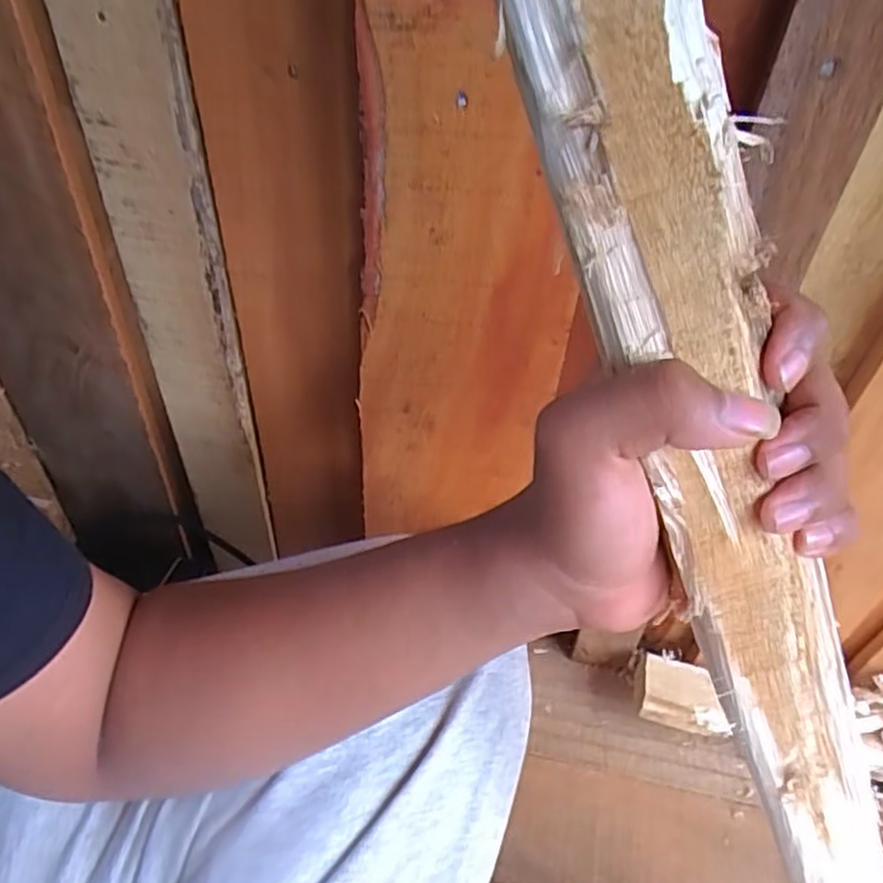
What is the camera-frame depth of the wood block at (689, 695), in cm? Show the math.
Opposite edges: (636, 697), (730, 725)
Real size across the view ≈ 7.7 cm
Apparent size = √((730 - 636)² + (725 - 697)²) = 98 px
Focal length ≈ 700 px
Depth = focal length × real size / apparent size = 700 × 7.7 / 98 = 55.0 cm
